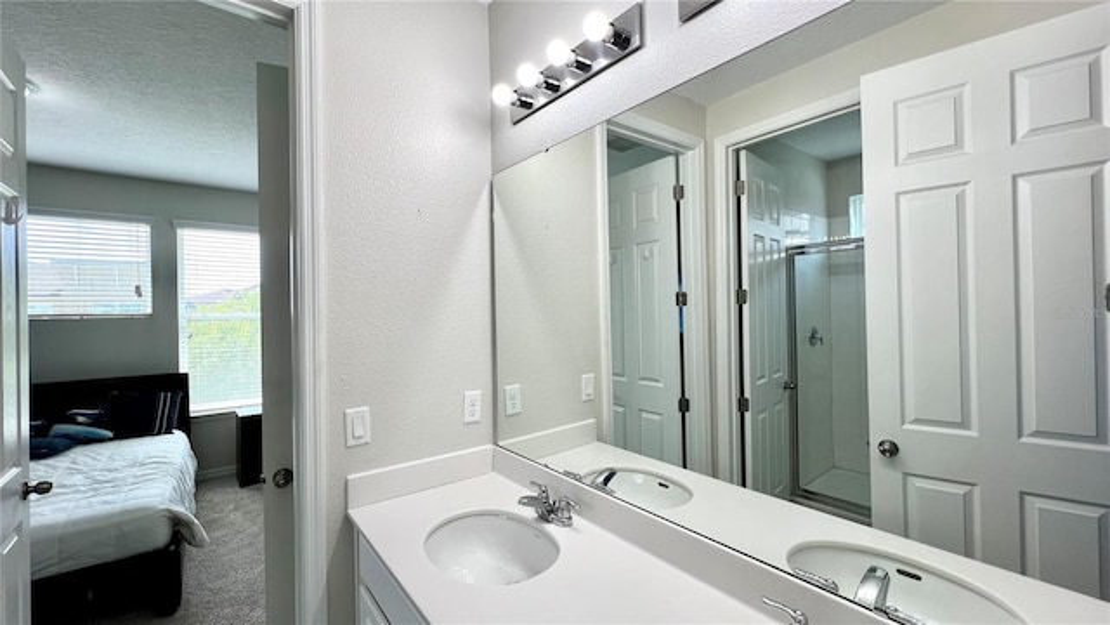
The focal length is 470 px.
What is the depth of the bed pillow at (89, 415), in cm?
339.7
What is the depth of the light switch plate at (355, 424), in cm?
140.2
